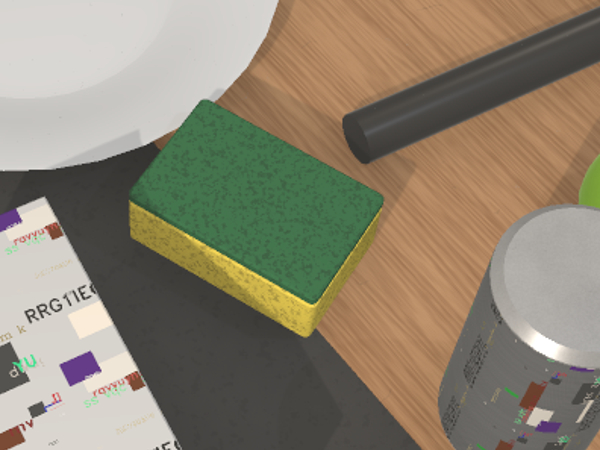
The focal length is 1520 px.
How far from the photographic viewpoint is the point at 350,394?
64.9 cm

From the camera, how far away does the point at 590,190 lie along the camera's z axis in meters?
0.66

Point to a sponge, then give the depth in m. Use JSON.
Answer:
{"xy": [255, 215], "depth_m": 0.645}

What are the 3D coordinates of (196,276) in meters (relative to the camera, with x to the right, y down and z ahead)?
(-0.046, 0.023, 0.671)

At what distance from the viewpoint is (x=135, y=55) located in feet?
2.37

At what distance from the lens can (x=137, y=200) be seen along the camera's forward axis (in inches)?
25.37

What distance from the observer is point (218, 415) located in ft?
2.10

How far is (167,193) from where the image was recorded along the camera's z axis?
2.121 ft

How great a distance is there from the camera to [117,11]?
0.73 meters

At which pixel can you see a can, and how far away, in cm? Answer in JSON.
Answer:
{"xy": [552, 341], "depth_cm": 53.2}

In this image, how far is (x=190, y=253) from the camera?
65.6 cm

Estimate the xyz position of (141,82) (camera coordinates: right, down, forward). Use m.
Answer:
(-0.074, -0.067, 0.709)
